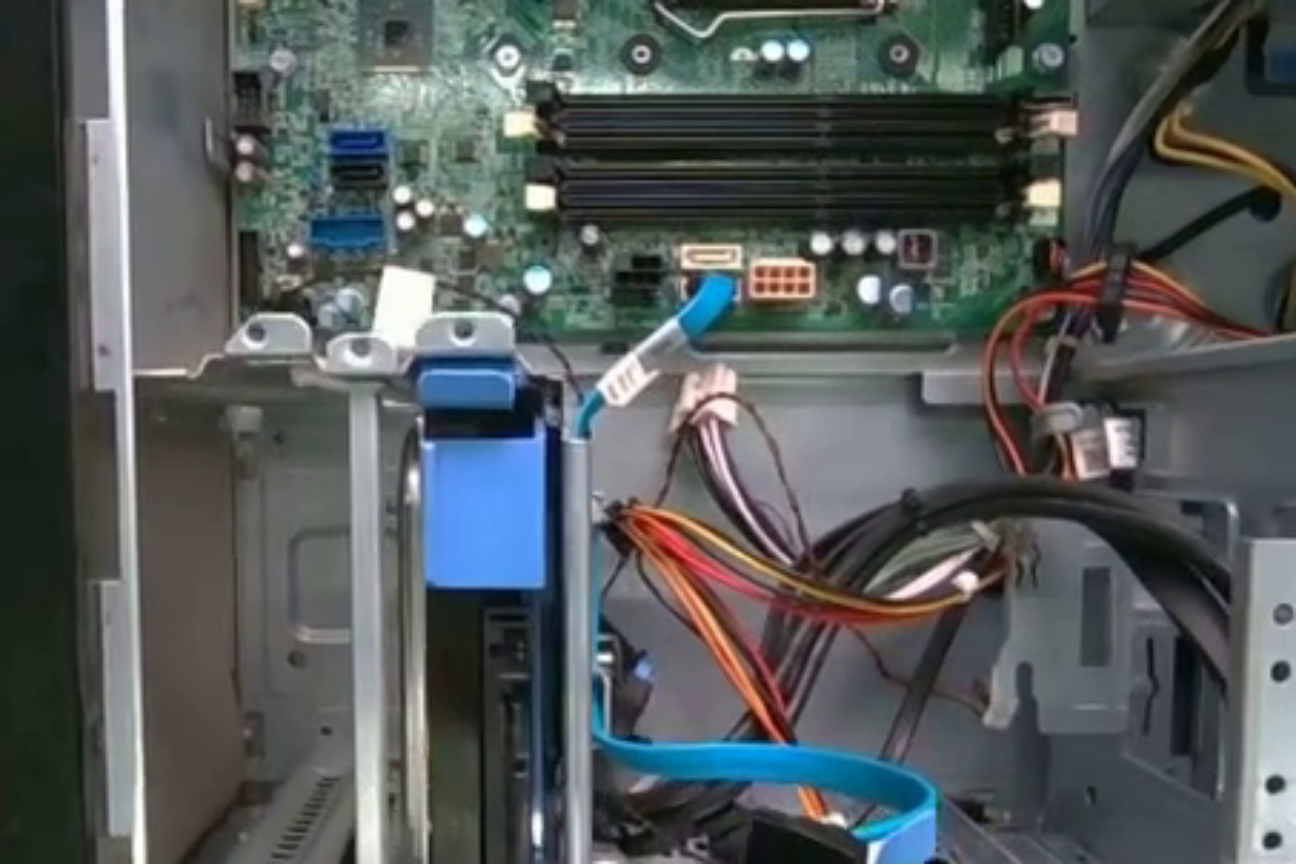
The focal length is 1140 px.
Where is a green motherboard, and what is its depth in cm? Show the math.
Position in the image: (565, 70)
Edge pixels: (236, 82), (1068, 82)
Apparent span = 1068 − 236 = 832 px
Real span ≈ 24.3 cm
Distance from the camera = focal length × real span / apparent span = 1140 × 24.3 / 832 = 33.3 cm
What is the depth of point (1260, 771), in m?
0.196
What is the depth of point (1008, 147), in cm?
32.6
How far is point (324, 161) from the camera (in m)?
0.334
